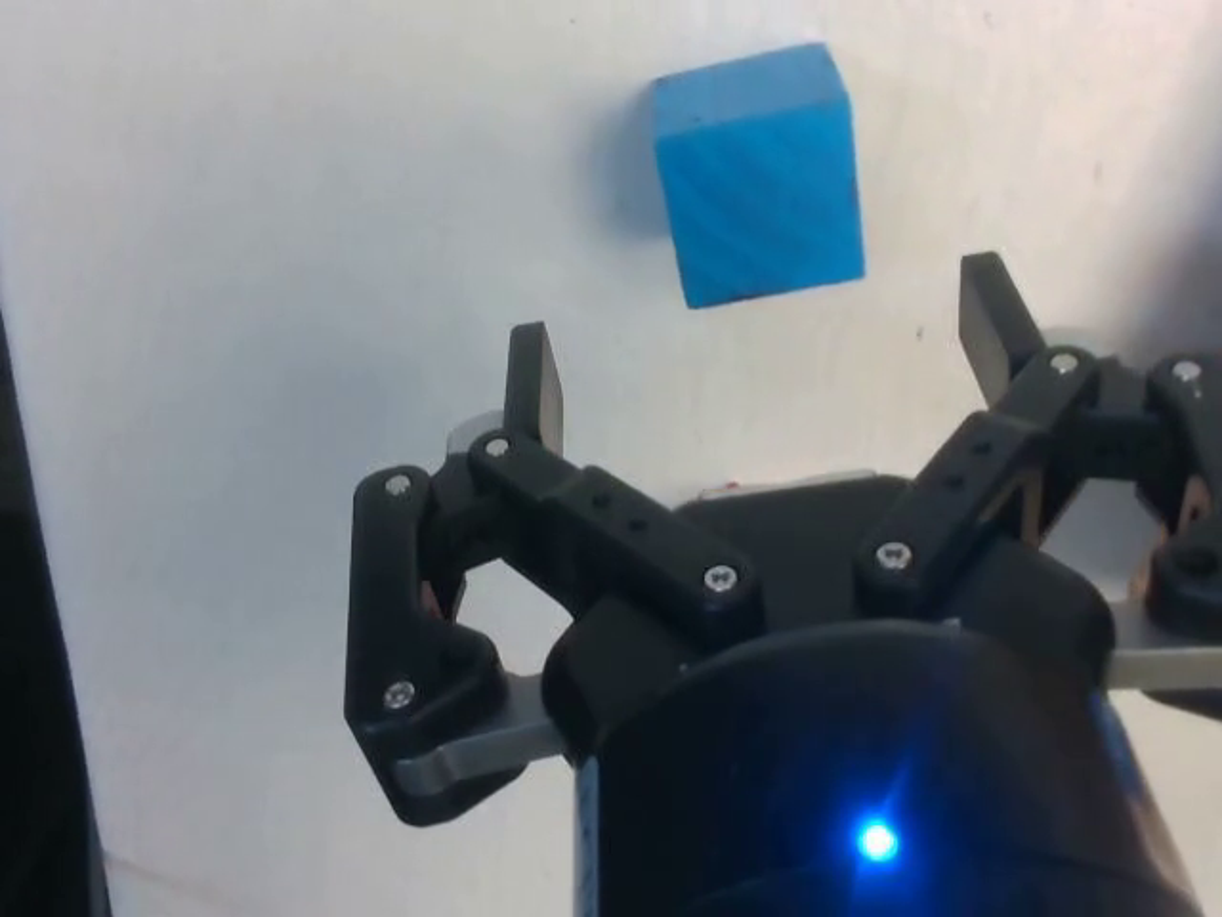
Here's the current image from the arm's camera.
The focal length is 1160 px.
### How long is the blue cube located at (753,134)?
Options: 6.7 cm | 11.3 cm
6.7 cm

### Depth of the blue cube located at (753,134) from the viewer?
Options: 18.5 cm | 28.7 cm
28.7 cm

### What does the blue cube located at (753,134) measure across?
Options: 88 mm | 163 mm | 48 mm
48 mm

